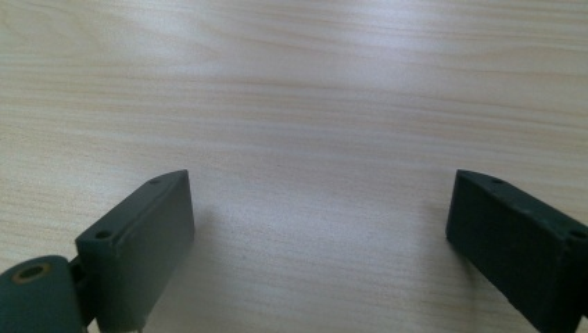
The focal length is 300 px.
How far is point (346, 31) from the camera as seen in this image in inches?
5.73

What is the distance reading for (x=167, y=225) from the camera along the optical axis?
0.236 feet

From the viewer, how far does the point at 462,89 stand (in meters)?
0.129

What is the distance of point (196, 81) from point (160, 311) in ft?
0.297

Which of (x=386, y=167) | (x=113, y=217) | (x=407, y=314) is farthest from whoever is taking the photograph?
(x=386, y=167)

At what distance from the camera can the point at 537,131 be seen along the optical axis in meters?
0.119

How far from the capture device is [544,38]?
14.3 cm

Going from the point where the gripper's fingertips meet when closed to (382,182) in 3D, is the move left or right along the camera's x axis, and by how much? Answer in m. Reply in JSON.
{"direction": "right", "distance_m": 0.023}

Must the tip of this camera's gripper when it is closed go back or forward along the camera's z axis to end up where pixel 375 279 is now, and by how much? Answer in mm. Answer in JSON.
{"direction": "back", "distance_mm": 19}

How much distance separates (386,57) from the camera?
0.450 ft

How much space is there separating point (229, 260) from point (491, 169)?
0.099m

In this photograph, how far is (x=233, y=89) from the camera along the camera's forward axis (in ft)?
0.422

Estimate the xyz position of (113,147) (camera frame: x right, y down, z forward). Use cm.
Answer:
(-6.9, -0.7, 11.5)

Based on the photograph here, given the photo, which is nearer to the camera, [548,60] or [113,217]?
[113,217]

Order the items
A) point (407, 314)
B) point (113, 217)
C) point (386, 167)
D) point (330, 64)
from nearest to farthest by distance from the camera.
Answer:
point (113, 217) → point (407, 314) → point (386, 167) → point (330, 64)

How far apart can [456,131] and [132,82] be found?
13.7cm

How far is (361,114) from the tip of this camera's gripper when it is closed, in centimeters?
3.5

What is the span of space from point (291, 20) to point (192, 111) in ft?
0.229

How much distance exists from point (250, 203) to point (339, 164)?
35mm

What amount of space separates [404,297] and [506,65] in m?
0.114

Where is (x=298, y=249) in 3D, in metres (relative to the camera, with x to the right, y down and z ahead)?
(0.002, 0.027, 0.098)

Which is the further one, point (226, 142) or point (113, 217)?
point (226, 142)

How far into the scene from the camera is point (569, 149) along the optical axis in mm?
115

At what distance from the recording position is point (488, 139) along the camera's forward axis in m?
0.117

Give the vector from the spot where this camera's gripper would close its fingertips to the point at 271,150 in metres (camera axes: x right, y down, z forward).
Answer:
(-0.017, -0.012, 0.002)

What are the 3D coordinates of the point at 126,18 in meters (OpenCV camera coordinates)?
(-0.084, -0.074, 0.151)

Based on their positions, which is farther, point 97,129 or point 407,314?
point 97,129
